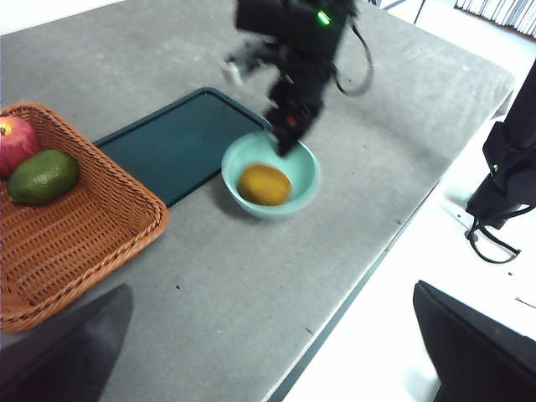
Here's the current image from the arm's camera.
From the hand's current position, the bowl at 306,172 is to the right.
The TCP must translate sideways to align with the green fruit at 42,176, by 27.3 cm to the left.
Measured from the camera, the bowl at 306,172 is 52.5 cm away.
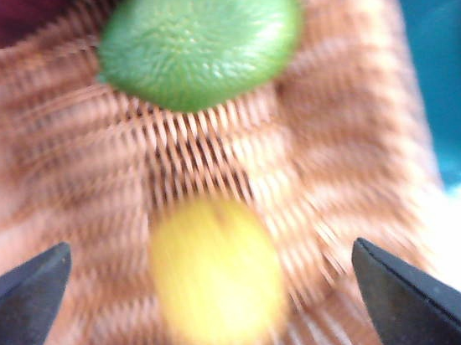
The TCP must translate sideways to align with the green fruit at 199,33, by 0.6 cm to the left.
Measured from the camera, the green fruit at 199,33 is 14.3 cm away.
